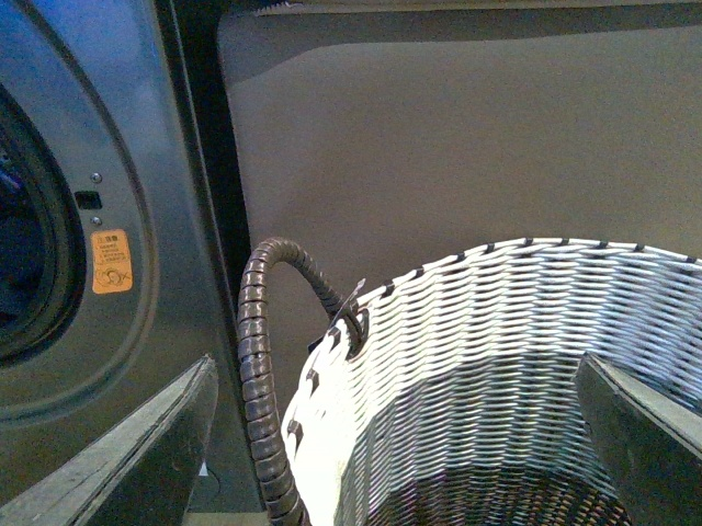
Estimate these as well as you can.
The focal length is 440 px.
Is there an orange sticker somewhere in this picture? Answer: Yes, there is.
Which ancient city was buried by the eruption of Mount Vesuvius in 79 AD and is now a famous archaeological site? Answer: Pompeii was buried by that eruption.
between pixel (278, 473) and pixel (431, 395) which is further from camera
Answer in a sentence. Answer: Of the two, pixel (278, 473) and pixel (431, 395), the farther is pixel (431, 395).
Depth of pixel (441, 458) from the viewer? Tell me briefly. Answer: From the lens, pixel (441, 458) is about 43.5 cm away.
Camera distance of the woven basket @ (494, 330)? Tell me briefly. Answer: The woven basket @ (494, 330) sits 39.2 cm from the camera.
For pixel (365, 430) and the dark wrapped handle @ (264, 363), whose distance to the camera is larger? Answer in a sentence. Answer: Comparing how far pixel (365, 430) and the dark wrapped handle @ (264, 363) are from the camera, the farther is pixel (365, 430).
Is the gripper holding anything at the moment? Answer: No, its jaws are open with nothing gripped between them.
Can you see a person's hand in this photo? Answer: No, there is no person's hand in view.
